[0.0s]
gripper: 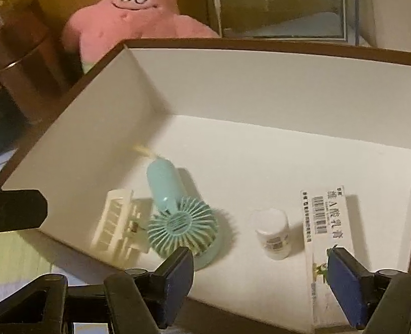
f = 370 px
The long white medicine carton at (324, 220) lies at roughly 295 mm from the camera.
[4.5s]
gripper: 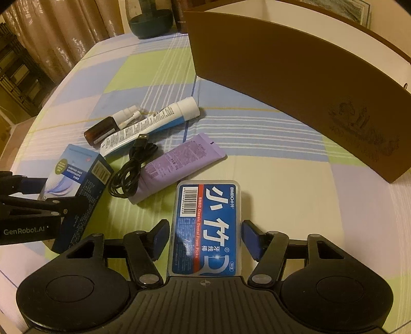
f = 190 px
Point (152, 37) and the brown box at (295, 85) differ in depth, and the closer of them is the brown box at (295, 85).
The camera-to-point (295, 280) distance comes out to 53 mm.
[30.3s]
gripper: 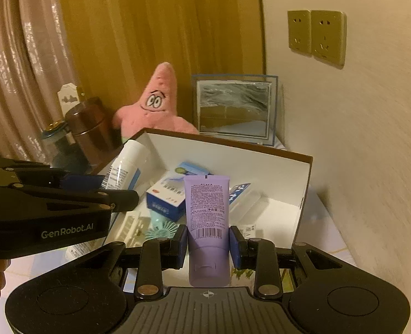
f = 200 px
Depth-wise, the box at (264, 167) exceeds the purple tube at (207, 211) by 192 mm.
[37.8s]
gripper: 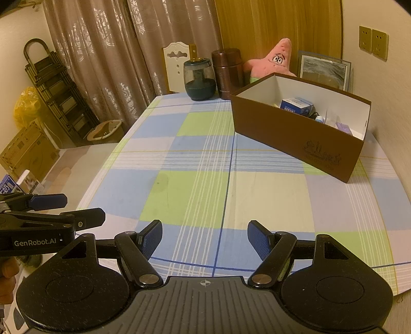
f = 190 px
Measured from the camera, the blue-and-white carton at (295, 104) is 462 mm away.
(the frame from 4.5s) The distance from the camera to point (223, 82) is 256 mm.
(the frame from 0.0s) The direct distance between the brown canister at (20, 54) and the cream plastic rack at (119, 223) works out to 283 mm.
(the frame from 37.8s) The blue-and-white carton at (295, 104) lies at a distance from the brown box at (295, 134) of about 145 mm.
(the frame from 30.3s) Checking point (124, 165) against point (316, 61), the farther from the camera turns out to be point (316, 61).
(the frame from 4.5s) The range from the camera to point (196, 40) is 215 mm.
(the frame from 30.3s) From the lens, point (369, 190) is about 218 mm away.
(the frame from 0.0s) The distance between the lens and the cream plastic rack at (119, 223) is 356 mm.
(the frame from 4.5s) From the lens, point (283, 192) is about 180 mm away.
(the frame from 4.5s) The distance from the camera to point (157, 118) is 222 mm.
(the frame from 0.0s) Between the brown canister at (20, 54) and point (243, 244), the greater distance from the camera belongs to the brown canister at (20, 54).
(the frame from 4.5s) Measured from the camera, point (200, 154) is 199 mm away.
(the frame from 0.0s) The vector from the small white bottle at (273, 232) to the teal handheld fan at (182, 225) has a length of 84 mm.
